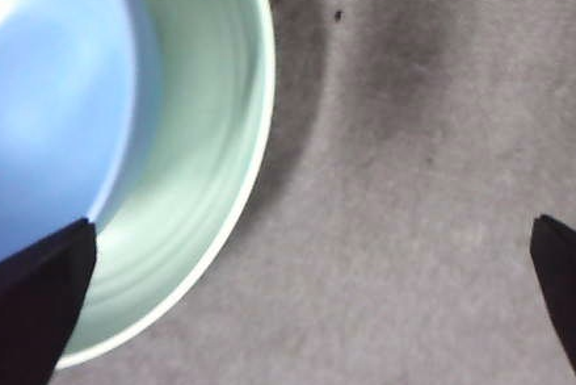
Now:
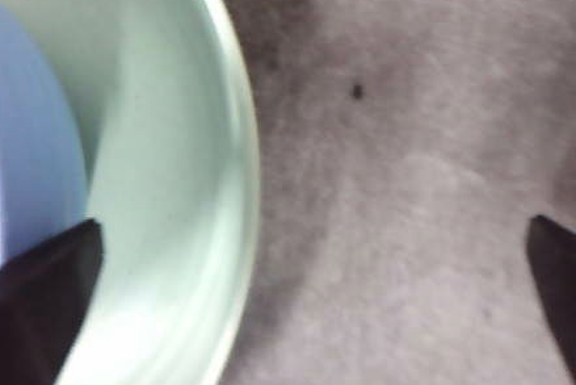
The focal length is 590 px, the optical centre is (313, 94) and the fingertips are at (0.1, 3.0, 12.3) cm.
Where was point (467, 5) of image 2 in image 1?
out of view
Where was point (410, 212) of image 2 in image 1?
[376, 96]
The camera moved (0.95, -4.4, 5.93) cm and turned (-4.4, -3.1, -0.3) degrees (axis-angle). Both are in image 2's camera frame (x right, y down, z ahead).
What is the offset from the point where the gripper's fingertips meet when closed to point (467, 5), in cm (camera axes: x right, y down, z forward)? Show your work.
In image 1: out of view, so can't triangulate
Depth by eye: about 14.2 cm
Right of the camera = (x - centre x) * depth / focal length = (467 - 313) * 14.2 / 590 = 3.7 cm
Down from the camera = (y - centre y) * depth / focal length = (5 - 94) * 14.2 / 590 = -2.1 cm
From the fingertips = (right, down, depth) - fingertips = (3.7, -2.1, 14.2) - (0.1, 3.0, 12.3) = (3.6, -5.1, 1.9) cm
Would the fingertips close on that exact spot? no
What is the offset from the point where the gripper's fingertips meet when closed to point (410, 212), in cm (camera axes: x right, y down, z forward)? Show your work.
In image 1: (376, 96)
Lens distortion: small
With the camera's turn undone = (376, 96) rotated by (4.4, 3.1, 0.3) degrees = (409, 51)
Shift in y = 51 - 212 = -161 px
Pixels from centre = 51 - 94 = -43 px
Depth = (focal length * move down - pixels from centre * move ahead) / shift = (590 * (-4.4) - (-43) * 5.93) / (-161) = (-2596 - (-254.99)) / (-161) = -2341.01 / (-161) = 14.5 cm
Right of the camera = (x - centre x) * depth / focal length = (410 - 313) * 14.5 / 590 = 2.4 cm
Down from the camera = (y - centre y) * depth / focal length = (212 - 94) * 14.5 / 590 = 2.9 cm
From the fingertips = (right, down, depth) - fingertips = (2.4, 2.9, 14.5) - (0.1, 3.0, 12.3) = (2.3, -0.1, 2.2) cm
Would the fingertips close on that exact spot? no
